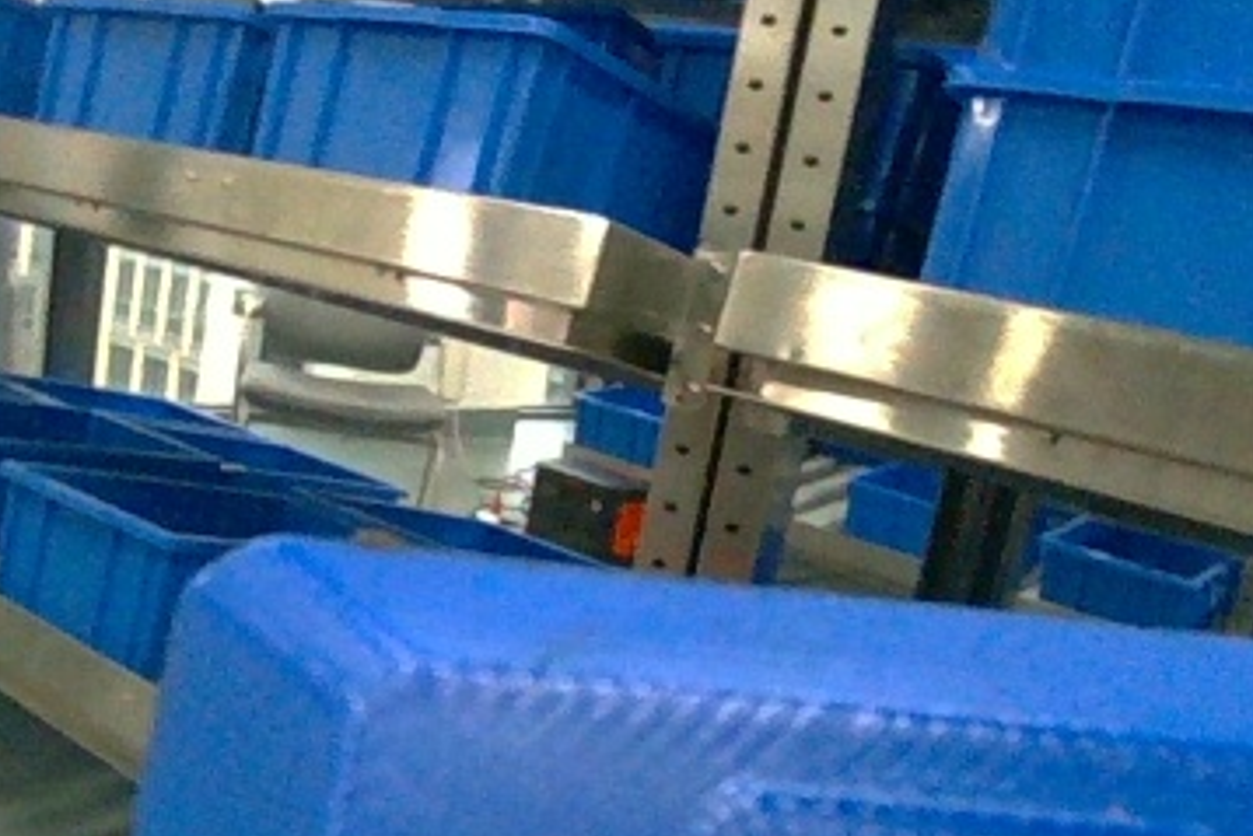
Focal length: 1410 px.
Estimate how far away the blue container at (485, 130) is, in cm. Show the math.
Real size ≈ 14.2 cm
Edge pixels: (472, 191), (509, 20)
Size in the image = √((509 − 472)² + (191 − 20)²) = 175 px
Depth = focal length × real size ÷ size in the image = 1410 × 14.2 ÷ 175 = 114.4 cm
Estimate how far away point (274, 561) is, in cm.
7.7
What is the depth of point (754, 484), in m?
1.18
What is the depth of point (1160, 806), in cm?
6.4
